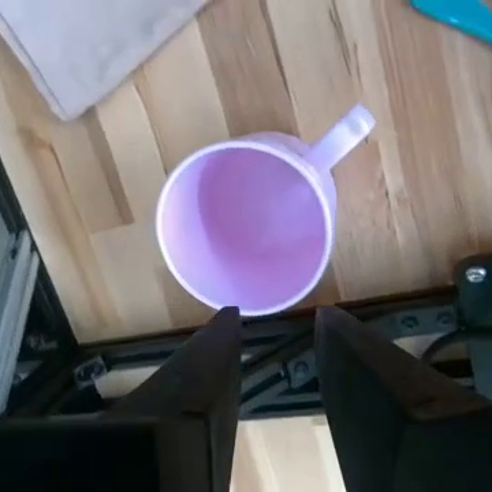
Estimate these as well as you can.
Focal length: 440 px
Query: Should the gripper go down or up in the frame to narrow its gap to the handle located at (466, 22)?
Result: Up.
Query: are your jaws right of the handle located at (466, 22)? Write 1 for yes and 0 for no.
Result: 0
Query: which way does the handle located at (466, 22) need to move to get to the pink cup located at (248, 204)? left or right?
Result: Left.
